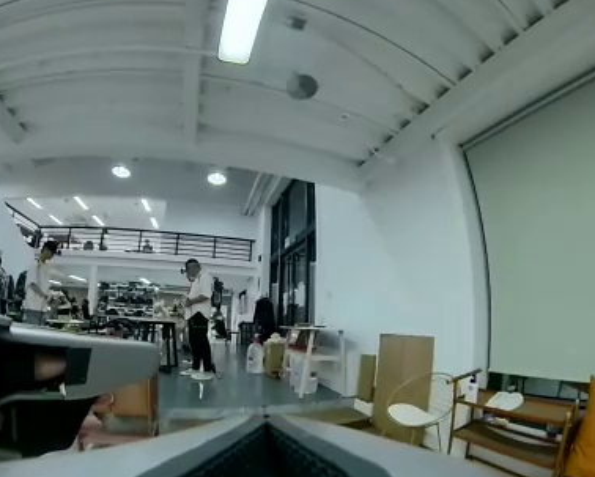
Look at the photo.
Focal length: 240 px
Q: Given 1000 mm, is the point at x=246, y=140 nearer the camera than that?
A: no
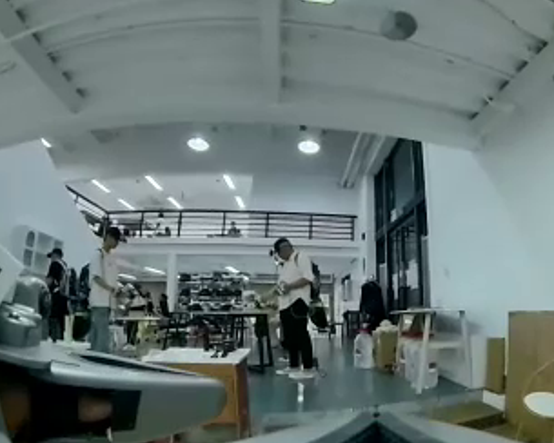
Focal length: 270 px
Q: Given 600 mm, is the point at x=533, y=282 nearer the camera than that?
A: no
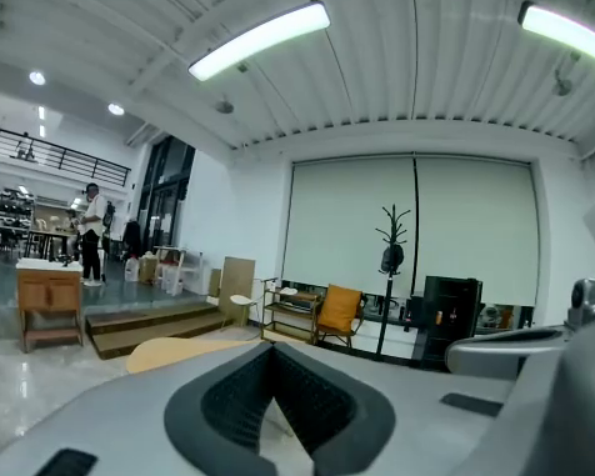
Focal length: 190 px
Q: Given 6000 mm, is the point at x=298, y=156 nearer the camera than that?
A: yes
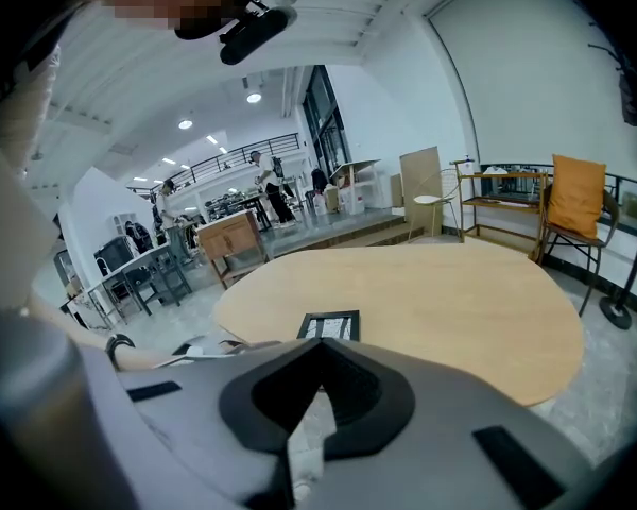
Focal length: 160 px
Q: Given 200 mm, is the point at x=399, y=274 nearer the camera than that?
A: no
